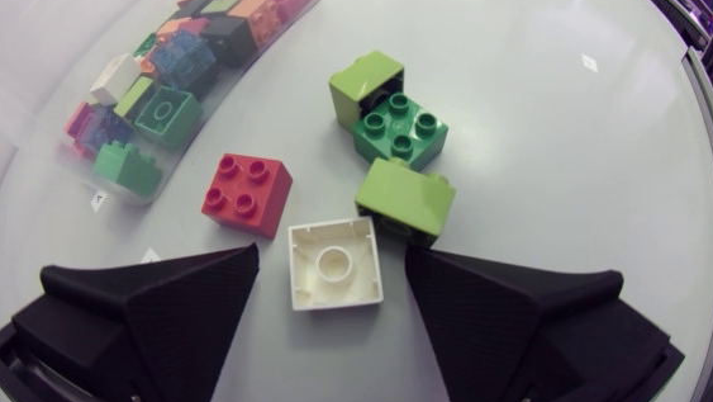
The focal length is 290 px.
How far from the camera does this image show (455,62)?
160mm

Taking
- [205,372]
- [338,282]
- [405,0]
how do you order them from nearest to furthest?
[205,372]
[338,282]
[405,0]

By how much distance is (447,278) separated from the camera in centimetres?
7.6

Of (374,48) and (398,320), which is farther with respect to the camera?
(374,48)

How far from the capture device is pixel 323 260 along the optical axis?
10.0 cm

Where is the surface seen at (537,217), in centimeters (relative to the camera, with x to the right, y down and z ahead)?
(8.8, 1.0, 12.0)

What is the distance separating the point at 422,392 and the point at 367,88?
0.429ft

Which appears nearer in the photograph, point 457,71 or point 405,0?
point 457,71

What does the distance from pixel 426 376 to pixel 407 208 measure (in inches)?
2.78

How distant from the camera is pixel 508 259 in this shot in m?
0.115

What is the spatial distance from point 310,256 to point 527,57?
19.2cm

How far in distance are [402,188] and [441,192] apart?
1.4cm

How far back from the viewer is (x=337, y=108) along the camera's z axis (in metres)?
0.135

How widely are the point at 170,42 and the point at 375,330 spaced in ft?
0.536

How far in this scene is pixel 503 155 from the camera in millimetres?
134

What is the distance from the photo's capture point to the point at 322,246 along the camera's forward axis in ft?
0.350

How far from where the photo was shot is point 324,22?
188 mm

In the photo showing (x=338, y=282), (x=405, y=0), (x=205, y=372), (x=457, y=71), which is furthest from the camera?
(x=405, y=0)

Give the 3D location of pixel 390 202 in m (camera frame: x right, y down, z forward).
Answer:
(0.012, 0.000, 0.096)

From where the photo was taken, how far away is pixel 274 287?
0.119 metres

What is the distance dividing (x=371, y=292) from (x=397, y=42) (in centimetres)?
15.8

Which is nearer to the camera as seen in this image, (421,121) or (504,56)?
(421,121)

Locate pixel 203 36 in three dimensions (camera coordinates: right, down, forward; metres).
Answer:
(-0.082, -0.089, 0.121)
